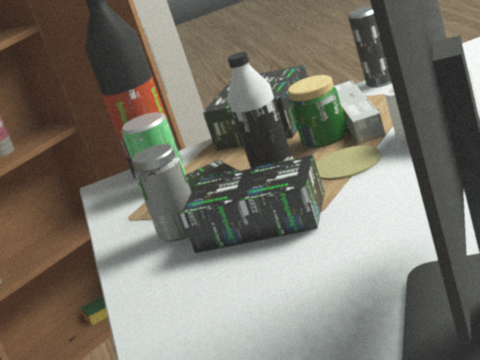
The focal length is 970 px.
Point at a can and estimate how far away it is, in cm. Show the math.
Pixel: (369, 47)
Edges: (358, 8), (379, 86)
Size in the image = √((379 - 358)² + (86 - 8)²) = 81 px
True size ≈ 13.7 cm
Depth = focal length × true size / size in the image = 970 × 13.7 / 81 = 164.1 cm
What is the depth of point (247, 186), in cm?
128.9
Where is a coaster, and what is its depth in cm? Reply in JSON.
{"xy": [348, 162], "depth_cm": 140.5}
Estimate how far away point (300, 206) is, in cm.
123.8
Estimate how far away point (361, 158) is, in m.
1.402
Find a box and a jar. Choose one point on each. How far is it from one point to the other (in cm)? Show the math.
Box: at (254, 204), depth ≈ 124.7 cm
Jar: at (163, 190), depth ≈ 131.7 cm
Gap across the image ≈ 12.5 cm
Depth gap = 131.7 - 124.7 = 7.0 cm
Straight-line distance = √(gap across the image² + depth gap²) = √(12.5² + 7.0²) = 14.3 cm
